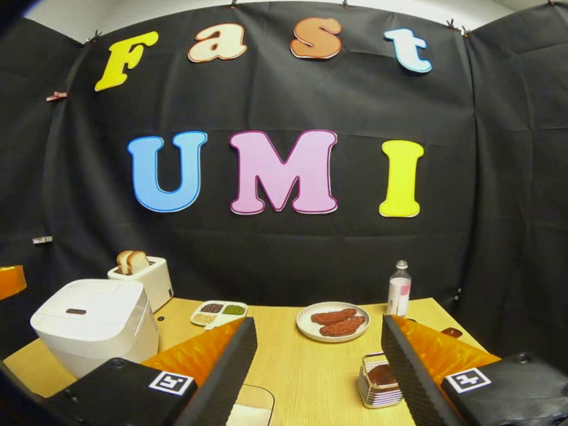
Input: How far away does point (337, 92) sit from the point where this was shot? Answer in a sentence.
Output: The camera sees point (337, 92) at a depth of 82.1 centimeters.
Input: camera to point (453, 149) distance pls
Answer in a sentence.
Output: Point (453, 149) is at a depth of 84.2 centimeters.
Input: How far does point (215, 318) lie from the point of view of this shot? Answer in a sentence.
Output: The range from the camera to point (215, 318) is 67.8 centimeters.
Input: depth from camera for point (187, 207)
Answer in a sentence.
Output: The depth of point (187, 207) is 85.3 centimeters.
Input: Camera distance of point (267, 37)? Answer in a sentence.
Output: From the lens, point (267, 37) is about 77.9 centimeters away.
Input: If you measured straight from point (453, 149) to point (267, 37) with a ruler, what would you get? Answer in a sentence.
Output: As the crow flies, point (453, 149) to point (267, 37) is 90.3 centimeters.
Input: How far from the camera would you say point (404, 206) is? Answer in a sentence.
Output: Point (404, 206) has a depth from the camera of 85.5 centimeters.
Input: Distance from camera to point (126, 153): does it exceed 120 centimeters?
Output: Nope
